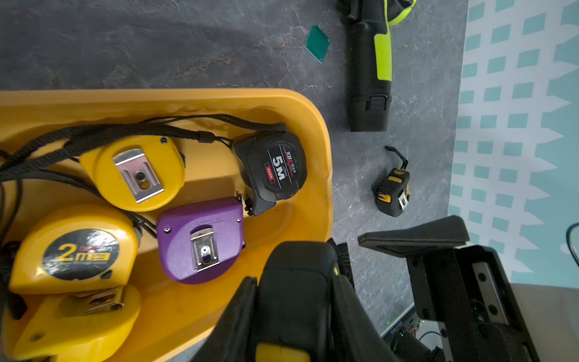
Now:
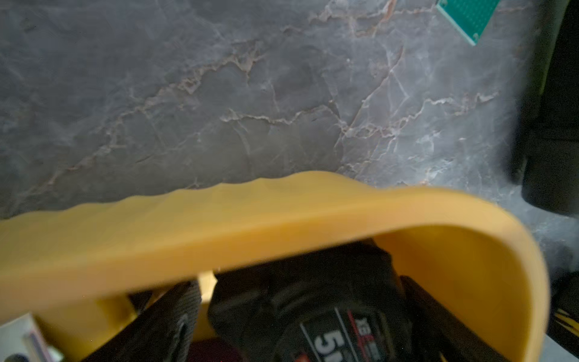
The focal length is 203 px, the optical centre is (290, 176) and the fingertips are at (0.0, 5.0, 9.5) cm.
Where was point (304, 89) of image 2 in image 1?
[253, 75]
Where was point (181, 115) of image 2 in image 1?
[199, 80]
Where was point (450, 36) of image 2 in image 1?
[311, 59]
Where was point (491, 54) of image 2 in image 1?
[328, 68]
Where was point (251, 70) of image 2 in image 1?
[230, 64]
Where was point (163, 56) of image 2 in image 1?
[192, 54]
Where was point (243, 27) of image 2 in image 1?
[226, 45]
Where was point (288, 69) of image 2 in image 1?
[245, 65]
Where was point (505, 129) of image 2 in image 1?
[341, 102]
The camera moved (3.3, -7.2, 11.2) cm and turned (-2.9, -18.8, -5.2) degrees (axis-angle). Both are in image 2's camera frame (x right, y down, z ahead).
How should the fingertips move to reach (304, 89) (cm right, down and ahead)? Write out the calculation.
Same point in image 1: (253, 75)
Lens distortion: small, but non-square pixels can throw off triangulation
Depth ≈ 9.1 cm
Right of the camera ≈ 0.6 cm
Down from the camera ≈ -3.6 cm
Offset = (right, down, depth) - fingertips = (0.6, -3.6, 9.1) - (0.0, 5.0, 9.5) = (0.6, -8.6, -0.4) cm
Between the fingers? no
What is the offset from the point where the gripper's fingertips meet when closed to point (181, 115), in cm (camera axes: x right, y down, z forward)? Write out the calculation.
Same point in image 1: (199, 80)
Lens distortion: small
Corrected for the turn = (199, 80) rotated by (2.9, 18.8, 5.2) degrees = (278, 71)
Disparity in x = 278 - 181 = 97 px
Pixels from centre = 278 - 290 = -12 px
Depth = (focal length · move right - pixels from centre · move ahead) / disparity = (203 · 3.3 - (-12) · 11.2) / 97 = (669.9 - (-134.4)) / 97 = 804.3 / 97 = 8.3 cm
Right of the camera = (x - centre x) · depth / focal length = (181 - 290) · 8.3 / 203 = -4.5 cm
Down from the camera = (y - centre y) · depth / focal length = (115 - 176) · 8.3 / 203 = -2.5 cm
Offset = (right, down, depth) - fingertips = (-4.5, -2.5, 8.3) - (0.0, 5.0, 9.5) = (-4.5, -7.5, -1.2) cm
Between the fingers? no
